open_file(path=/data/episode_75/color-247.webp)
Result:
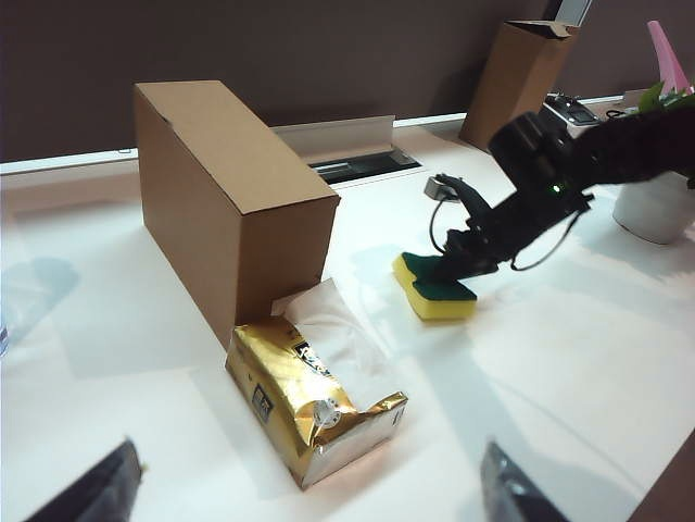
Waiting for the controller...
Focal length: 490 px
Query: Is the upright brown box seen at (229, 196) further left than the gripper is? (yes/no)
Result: Yes.
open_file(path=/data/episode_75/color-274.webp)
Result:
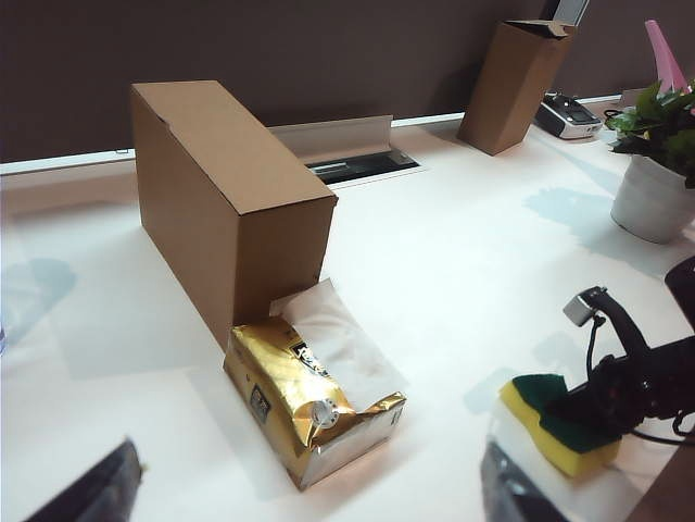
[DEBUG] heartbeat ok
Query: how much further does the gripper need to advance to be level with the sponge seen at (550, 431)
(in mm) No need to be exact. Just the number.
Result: 273
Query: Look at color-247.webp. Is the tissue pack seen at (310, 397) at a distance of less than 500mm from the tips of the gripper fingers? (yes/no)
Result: Yes.
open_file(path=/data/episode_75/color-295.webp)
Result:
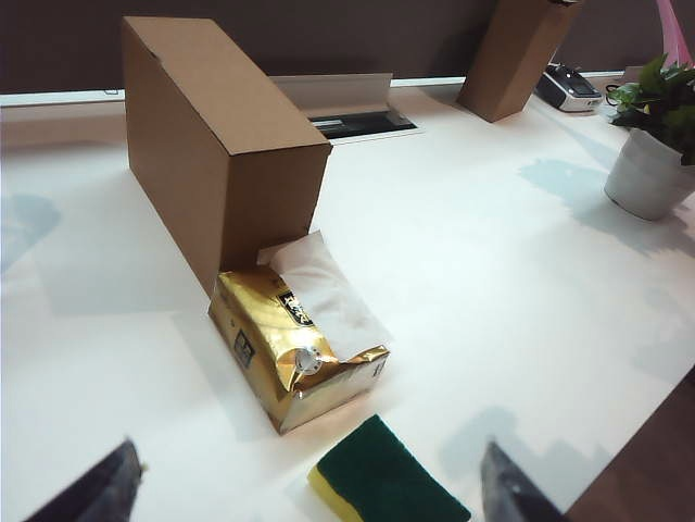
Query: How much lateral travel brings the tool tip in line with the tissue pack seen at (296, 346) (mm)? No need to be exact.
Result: 41 left
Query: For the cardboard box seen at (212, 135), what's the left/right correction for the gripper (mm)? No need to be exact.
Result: 102 left
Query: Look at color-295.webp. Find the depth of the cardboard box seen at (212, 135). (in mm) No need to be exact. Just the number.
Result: 370
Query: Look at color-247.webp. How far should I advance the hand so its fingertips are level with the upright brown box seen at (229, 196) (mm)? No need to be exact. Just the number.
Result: 290
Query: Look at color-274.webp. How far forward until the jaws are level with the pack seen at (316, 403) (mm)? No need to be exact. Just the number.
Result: 216
